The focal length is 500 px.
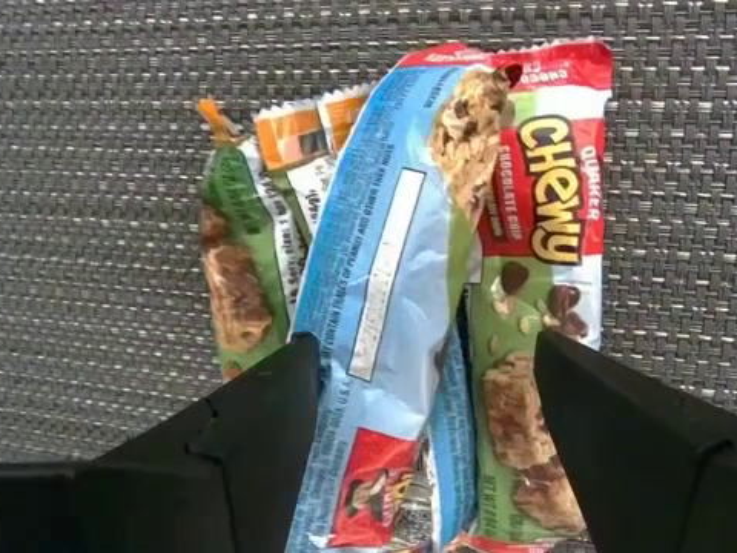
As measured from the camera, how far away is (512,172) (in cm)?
11.1

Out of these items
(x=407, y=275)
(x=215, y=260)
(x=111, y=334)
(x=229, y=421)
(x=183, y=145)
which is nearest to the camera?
(x=229, y=421)

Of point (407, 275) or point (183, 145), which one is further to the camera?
point (183, 145)

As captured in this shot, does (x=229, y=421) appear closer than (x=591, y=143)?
Yes

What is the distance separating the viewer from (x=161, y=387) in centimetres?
17.1

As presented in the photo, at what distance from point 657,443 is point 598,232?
0.06 m

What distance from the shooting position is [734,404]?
0.12 meters

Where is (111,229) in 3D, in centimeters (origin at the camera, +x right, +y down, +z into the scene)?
(-8.2, -1.5, 16.3)

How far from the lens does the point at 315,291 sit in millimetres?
107

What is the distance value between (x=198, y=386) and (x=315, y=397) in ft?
0.27

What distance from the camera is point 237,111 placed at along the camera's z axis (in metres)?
0.14

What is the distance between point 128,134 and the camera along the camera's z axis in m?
0.15

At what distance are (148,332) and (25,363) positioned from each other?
0.179ft

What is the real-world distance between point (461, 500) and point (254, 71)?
0.417ft

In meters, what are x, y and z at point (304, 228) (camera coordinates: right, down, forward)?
(-0.015, -0.011, 0.118)

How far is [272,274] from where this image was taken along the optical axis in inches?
4.92

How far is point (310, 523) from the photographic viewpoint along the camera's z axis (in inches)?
4.20
